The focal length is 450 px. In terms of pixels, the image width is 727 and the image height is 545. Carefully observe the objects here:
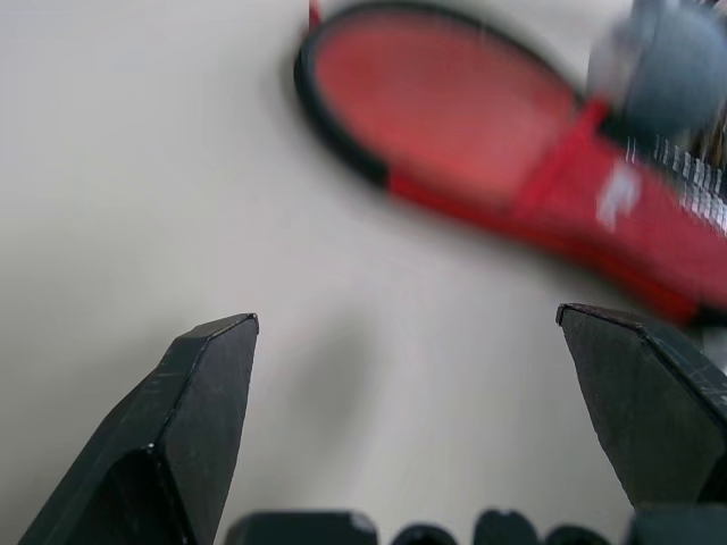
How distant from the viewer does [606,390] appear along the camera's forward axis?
0.274ft

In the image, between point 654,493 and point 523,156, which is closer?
point 654,493

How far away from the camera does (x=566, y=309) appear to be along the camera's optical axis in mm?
105

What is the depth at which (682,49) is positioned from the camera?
9.33 inches

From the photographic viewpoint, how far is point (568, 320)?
0.10m

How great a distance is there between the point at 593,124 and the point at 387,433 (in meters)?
0.20

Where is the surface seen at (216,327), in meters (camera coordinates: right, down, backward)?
(-0.029, 0.010, -0.087)

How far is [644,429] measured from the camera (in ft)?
0.24

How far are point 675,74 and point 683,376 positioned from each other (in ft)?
0.81

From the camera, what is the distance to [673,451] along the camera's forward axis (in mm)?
65

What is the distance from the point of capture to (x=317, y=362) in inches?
6.00

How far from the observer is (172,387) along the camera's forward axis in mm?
66

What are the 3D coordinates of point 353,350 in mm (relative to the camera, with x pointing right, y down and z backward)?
(-4, 27, -160)

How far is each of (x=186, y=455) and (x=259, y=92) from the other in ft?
0.65

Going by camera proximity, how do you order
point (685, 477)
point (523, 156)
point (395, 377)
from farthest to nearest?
point (523, 156)
point (395, 377)
point (685, 477)

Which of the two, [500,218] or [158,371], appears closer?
[158,371]
